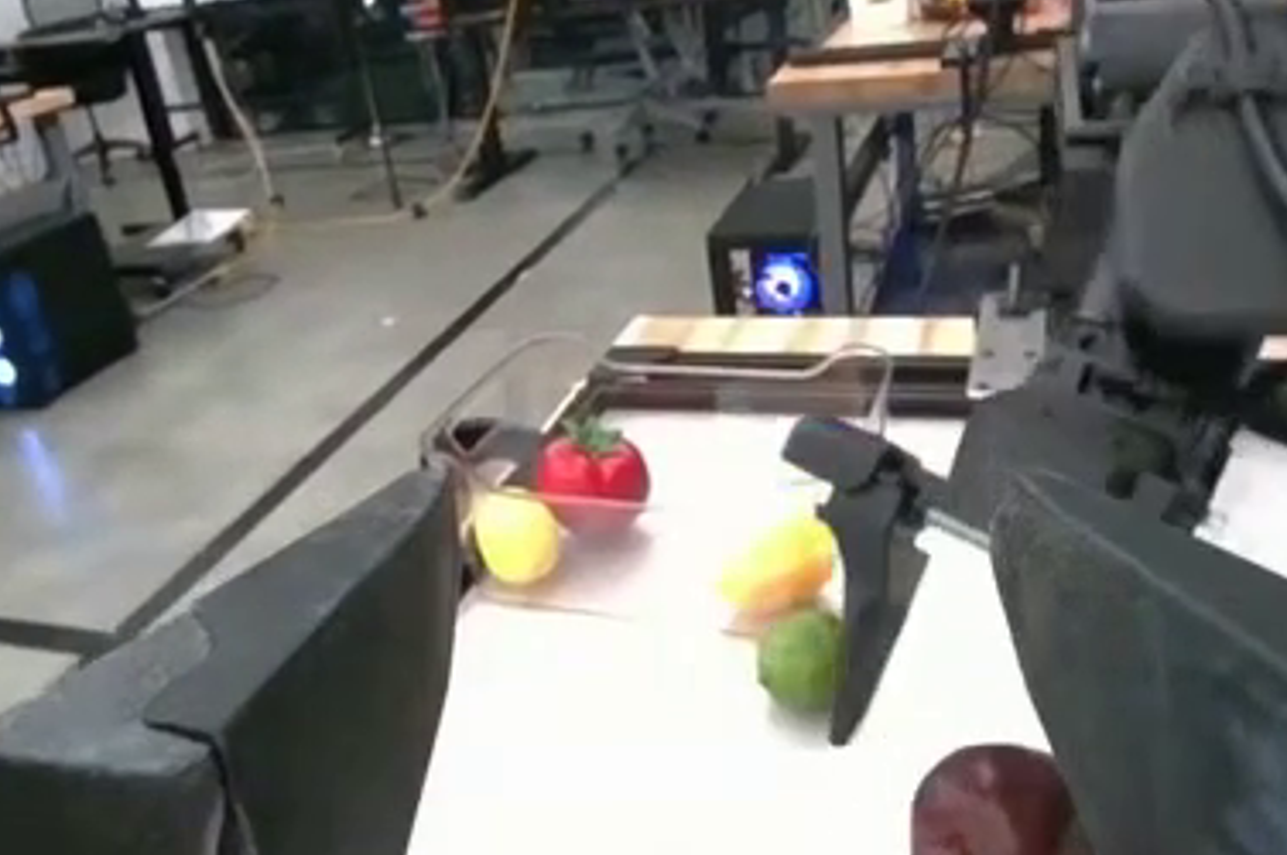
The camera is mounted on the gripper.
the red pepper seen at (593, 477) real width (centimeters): 7.0
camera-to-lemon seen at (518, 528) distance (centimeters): 65.5
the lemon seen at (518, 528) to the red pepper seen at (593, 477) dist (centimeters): 6.1
